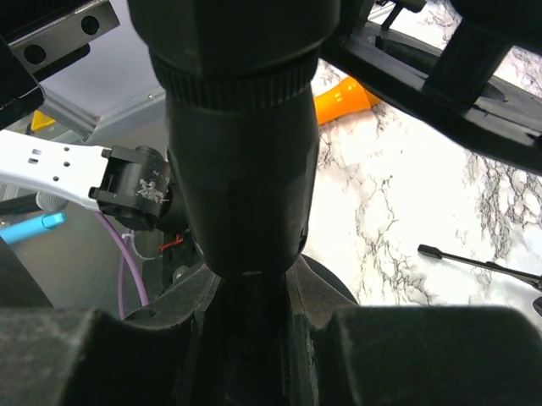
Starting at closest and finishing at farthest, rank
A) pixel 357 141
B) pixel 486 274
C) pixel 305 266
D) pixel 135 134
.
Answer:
pixel 305 266
pixel 486 274
pixel 357 141
pixel 135 134

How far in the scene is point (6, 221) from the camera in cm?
67.9

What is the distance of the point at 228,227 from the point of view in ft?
0.225

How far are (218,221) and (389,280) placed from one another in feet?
1.031

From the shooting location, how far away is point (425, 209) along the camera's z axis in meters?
0.352

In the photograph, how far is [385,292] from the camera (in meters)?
0.340

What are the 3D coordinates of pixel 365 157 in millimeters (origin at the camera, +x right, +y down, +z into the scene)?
(111, -57, 401)

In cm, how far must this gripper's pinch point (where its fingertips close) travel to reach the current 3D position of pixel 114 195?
26.3

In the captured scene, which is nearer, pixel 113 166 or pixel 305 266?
pixel 305 266

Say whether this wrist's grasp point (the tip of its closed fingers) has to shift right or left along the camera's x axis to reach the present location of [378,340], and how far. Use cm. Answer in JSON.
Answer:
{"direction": "right", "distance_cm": 1.6}

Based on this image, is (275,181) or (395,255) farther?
(395,255)

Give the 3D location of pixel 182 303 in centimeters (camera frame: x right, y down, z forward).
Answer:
(-2.2, 2.4, 7.9)

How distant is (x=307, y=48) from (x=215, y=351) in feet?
0.256

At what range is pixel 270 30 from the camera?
42 millimetres

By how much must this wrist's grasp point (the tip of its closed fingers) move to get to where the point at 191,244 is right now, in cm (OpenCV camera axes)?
(-10.8, 3.5, 31.6)

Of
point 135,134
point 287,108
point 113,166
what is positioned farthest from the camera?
point 135,134

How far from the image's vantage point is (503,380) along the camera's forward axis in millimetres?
29

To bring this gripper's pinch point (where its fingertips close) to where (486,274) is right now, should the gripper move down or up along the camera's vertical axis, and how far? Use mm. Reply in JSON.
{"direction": "down", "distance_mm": 46}

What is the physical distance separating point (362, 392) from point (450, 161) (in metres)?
0.379

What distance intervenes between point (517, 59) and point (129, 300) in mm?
577

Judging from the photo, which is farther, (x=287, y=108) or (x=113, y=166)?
(x=113, y=166)

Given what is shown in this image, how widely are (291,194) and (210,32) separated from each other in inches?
1.35

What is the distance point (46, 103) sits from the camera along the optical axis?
1.980 feet

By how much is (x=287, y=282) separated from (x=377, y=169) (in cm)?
32.3

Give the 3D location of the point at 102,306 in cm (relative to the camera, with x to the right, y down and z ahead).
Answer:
(-25.7, 15.4, 49.7)

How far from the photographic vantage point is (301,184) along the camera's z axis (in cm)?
6.6

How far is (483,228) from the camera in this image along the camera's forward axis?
1.056 ft
